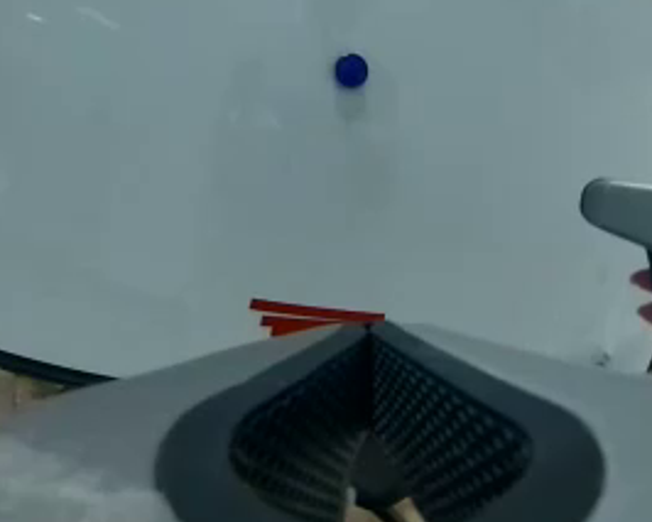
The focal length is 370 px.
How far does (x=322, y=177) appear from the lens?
0.318 metres

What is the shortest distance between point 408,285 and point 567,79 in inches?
11.90

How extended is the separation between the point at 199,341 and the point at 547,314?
1.324 feet

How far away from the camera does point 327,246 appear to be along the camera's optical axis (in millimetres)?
341

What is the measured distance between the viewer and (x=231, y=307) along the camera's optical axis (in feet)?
1.120

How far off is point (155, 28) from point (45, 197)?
6.68 inches

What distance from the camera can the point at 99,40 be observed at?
237 millimetres

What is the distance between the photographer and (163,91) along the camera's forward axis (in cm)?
26.4

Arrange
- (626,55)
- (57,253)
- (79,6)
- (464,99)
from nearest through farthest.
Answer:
(79,6) < (57,253) < (464,99) < (626,55)

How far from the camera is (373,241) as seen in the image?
1.149ft

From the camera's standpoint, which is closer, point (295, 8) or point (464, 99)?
point (295, 8)

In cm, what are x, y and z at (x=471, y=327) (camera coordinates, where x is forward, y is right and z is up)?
(41.7, 16.1, -8.0)

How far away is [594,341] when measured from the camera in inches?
19.61

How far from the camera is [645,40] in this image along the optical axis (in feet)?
1.169

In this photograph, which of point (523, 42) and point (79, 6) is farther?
point (523, 42)

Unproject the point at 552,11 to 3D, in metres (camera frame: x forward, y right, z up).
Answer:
(0.310, 0.265, 0.268)

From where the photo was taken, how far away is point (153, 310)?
32.7cm

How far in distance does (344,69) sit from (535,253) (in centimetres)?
30.7

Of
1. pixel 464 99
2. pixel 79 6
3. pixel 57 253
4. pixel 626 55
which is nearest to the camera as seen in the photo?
pixel 79 6

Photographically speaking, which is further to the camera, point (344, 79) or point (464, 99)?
point (464, 99)

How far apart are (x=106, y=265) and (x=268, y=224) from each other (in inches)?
5.69

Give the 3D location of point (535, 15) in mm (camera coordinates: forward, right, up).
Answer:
(308, 237, 256)

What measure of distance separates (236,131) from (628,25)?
53.5 centimetres
